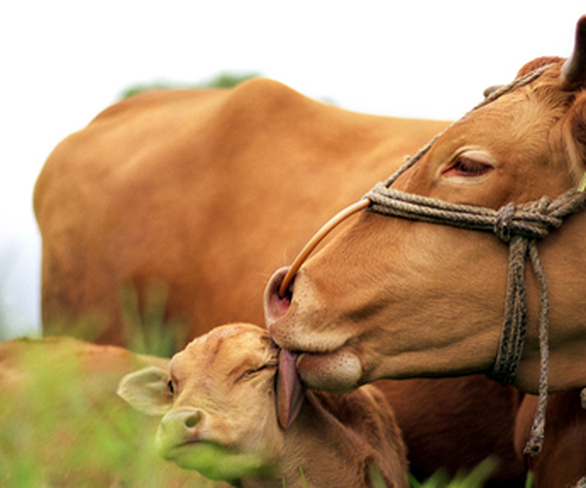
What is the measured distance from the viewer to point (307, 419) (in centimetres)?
262

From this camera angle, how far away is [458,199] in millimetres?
2417

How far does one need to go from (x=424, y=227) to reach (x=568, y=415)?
2.76ft

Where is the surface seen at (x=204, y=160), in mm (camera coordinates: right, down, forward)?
(-446, -420, 4760)

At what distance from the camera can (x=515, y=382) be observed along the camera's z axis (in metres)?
2.49

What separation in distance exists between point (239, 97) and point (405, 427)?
2114mm

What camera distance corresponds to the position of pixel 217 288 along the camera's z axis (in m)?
4.31

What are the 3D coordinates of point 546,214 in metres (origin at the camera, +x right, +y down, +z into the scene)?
(0.64, -0.08, 2.33)

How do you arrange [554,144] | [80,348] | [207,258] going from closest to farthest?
[554,144] < [80,348] < [207,258]

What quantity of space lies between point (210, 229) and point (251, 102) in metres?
0.73

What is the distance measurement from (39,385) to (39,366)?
4 centimetres

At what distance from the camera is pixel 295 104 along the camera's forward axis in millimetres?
4832

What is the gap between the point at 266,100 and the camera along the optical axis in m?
4.81

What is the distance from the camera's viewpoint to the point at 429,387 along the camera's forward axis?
11.5 ft

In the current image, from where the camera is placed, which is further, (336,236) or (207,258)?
(207,258)

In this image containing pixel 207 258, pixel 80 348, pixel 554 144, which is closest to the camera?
pixel 554 144

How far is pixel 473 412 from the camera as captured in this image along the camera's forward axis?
343 centimetres

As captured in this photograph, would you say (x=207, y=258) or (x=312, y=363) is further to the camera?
(x=207, y=258)

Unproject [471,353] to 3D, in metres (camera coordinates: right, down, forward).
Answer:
(0.47, 0.29, 2.42)

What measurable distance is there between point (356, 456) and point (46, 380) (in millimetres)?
1374

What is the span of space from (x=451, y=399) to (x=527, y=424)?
0.52 m

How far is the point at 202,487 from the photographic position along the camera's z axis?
10.1 ft
